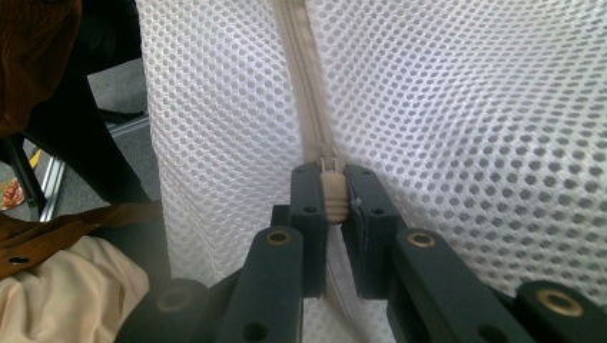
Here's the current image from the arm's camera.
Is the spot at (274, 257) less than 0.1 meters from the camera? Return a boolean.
true
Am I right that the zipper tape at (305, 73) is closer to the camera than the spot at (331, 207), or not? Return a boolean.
false
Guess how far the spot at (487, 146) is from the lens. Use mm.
About 90 millimeters from the camera.
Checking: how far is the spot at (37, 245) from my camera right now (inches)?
Around 12.3 inches.
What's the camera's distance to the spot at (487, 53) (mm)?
Its depth is about 111 millimeters.
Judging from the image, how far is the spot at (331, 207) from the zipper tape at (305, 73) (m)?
Approximately 0.053 meters.
